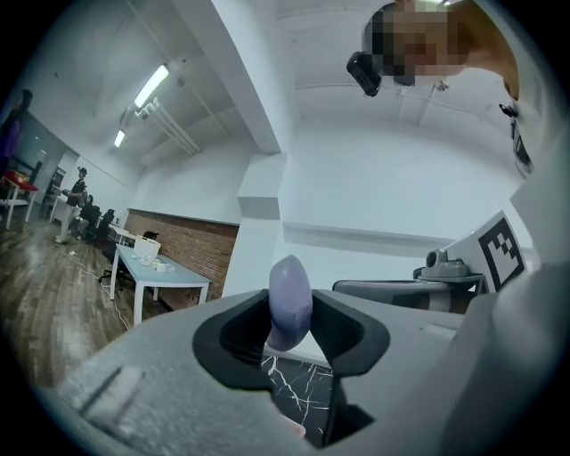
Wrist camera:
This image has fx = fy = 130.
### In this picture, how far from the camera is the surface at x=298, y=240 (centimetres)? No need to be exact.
123

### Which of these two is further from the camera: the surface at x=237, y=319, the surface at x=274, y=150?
surface at x=274, y=150

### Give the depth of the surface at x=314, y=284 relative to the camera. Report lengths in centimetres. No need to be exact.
106

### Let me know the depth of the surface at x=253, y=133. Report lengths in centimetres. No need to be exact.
104

